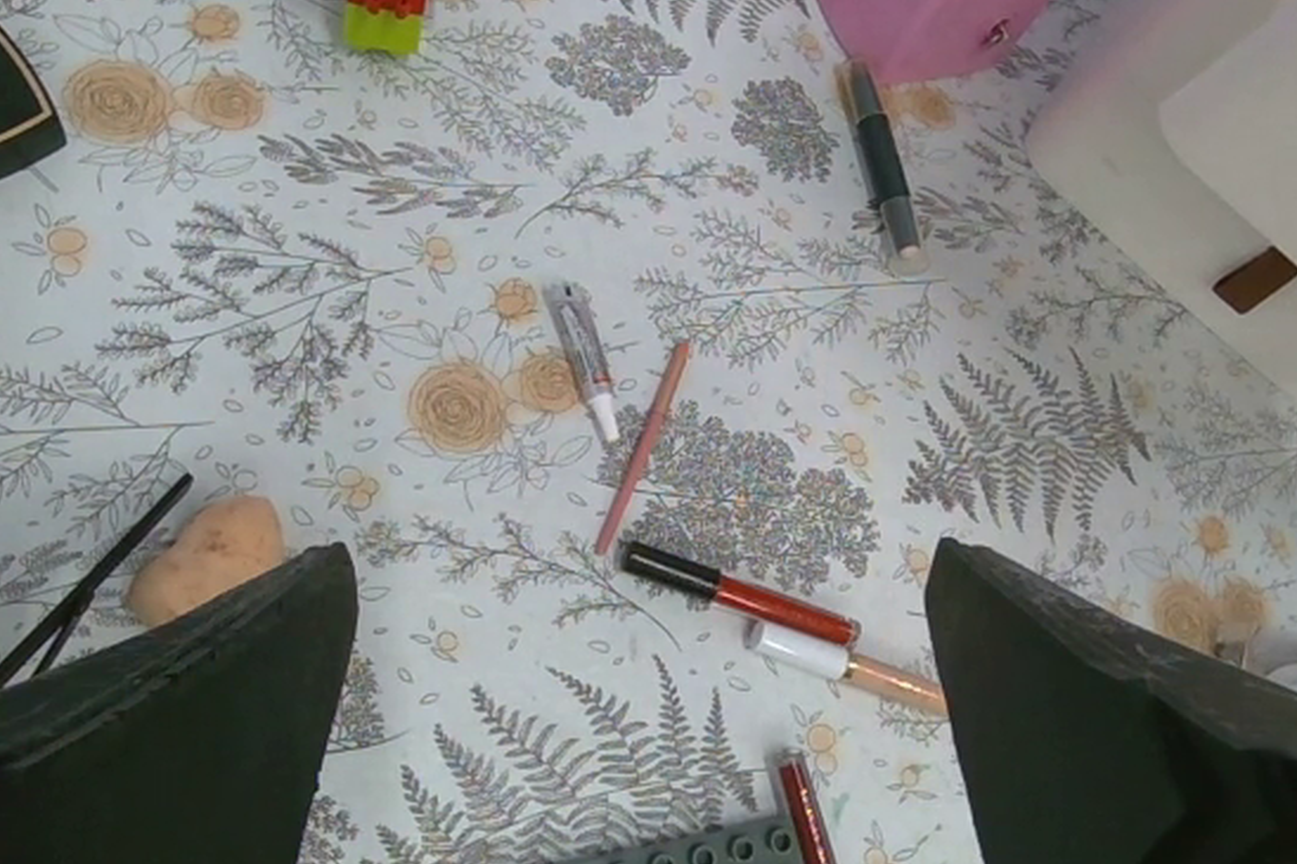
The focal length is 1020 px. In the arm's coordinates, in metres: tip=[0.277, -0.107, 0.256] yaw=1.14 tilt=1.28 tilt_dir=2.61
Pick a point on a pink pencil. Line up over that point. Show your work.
Pink pencil: at (682, 351)
Where the gripper would land: (417, 735)
Gap right in the image ~ 0.099 m
Gap up in the image ~ 0.168 m
Image right, in the arm's axes = (cos(yaw), sin(yaw)) = (cos(1.14), sin(1.14)) = (0.418, 0.909)
Image up, in the arm's axes = (-sin(yaw), cos(yaw)) = (-0.909, 0.418)
Move = gap right * image right + gap up * image up = 0.099 * (0.418, 0.909) + 0.168 * (-0.909, 0.418) = (-0.111, 0.160) m
Goal = tip + move = (0.277, -0.107) + (-0.111, 0.160) = (0.166, 0.053) m
Distance to move = sqrt((-0.111)**2 + 0.160**2) = 0.195 m
Lined up already (within 0.02 m)? 0.195 >= 0.02, so no
